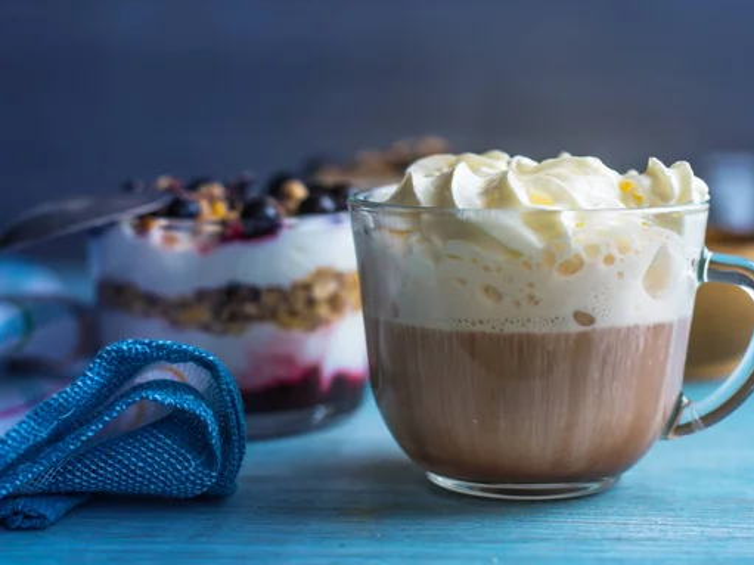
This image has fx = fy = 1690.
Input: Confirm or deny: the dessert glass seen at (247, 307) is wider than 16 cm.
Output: No.
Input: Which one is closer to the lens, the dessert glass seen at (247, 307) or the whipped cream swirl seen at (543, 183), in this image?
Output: whipped cream swirl
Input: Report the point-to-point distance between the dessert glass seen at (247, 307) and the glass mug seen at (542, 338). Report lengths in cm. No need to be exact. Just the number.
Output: 12
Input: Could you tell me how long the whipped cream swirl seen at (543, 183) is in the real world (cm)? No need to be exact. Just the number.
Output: 8
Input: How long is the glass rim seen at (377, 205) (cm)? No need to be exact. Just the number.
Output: 10
